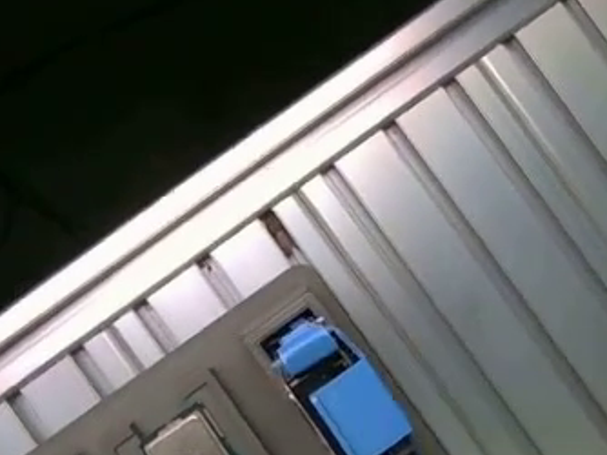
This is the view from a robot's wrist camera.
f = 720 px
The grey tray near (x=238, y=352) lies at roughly 36.0 cm from the camera.
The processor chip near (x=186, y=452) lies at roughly 34.3 cm from the camera.
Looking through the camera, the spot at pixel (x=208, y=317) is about 36.7 cm away.
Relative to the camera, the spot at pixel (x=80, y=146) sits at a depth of 118.5 cm.
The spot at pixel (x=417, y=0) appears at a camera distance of 124.8 cm.
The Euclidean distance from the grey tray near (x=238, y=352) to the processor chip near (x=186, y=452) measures 5.5 cm.
